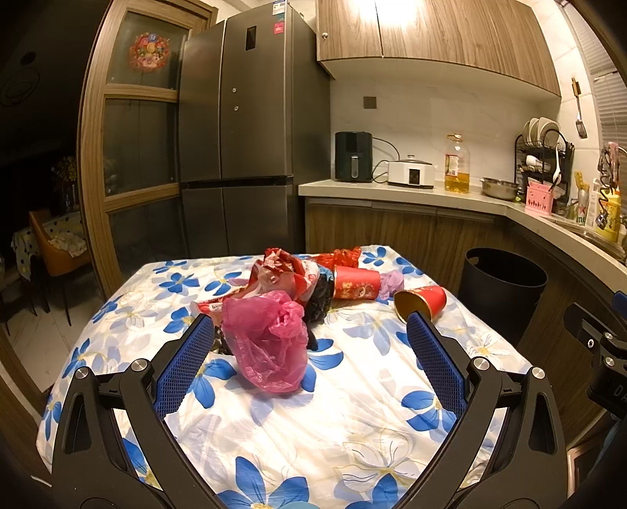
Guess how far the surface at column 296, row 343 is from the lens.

Around 23.8 cm

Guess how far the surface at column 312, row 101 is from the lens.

Around 111.2 cm

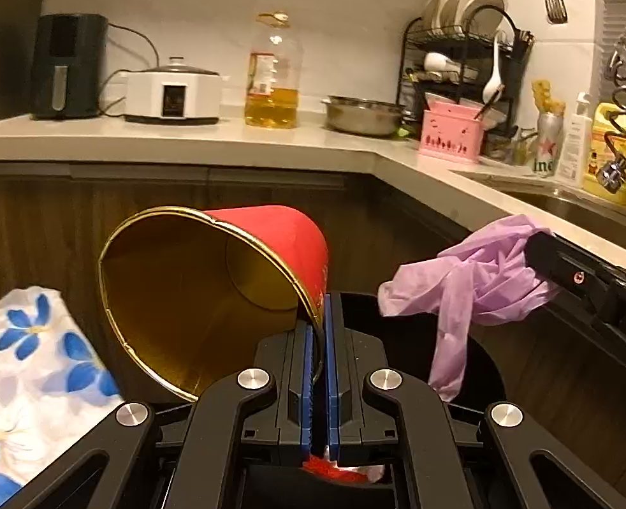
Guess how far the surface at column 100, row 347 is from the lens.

Around 82.4 cm

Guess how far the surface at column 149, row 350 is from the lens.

Around 14.0 cm

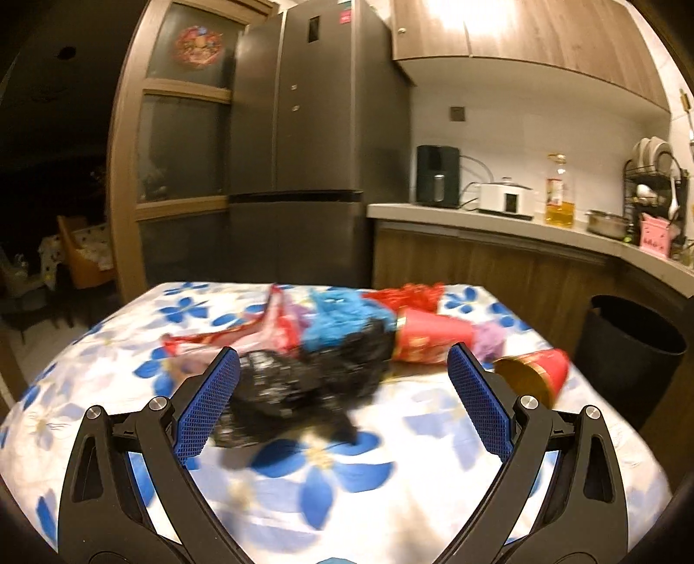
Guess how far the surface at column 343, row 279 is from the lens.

Around 97.1 cm

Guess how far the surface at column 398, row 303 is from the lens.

Around 38.0 cm

